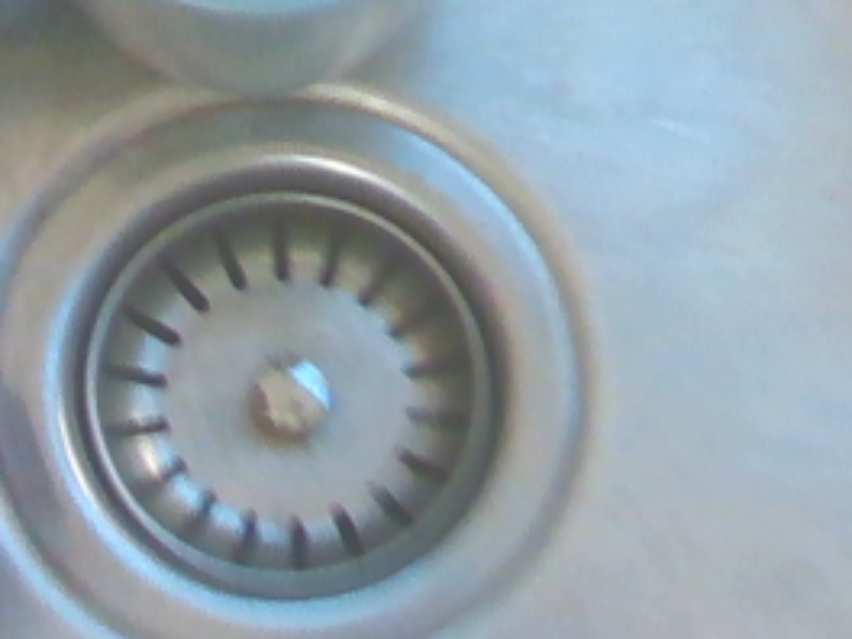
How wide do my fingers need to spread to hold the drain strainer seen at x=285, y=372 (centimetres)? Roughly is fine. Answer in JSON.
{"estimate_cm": 8}

